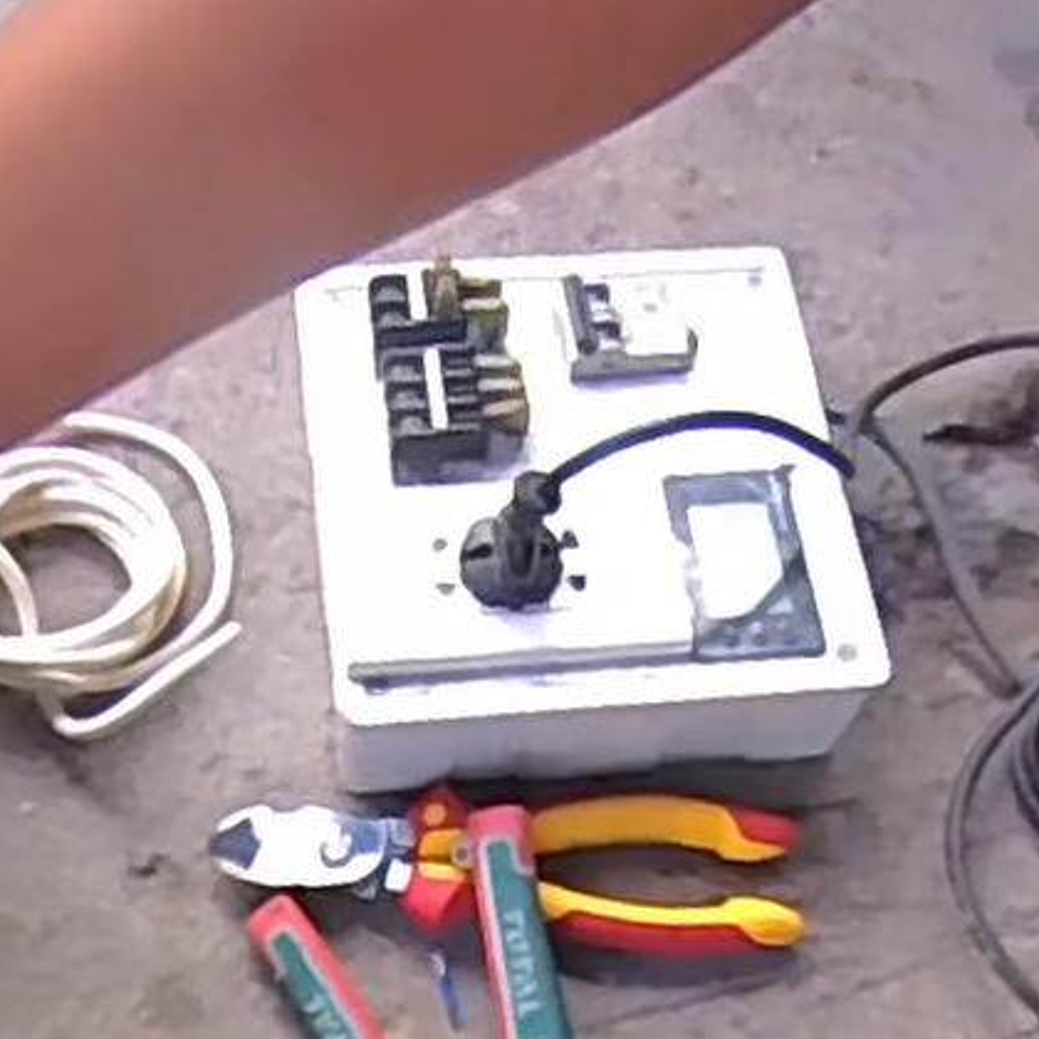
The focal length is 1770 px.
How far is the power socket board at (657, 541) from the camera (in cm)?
63.6
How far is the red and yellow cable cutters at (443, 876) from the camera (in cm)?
60.9
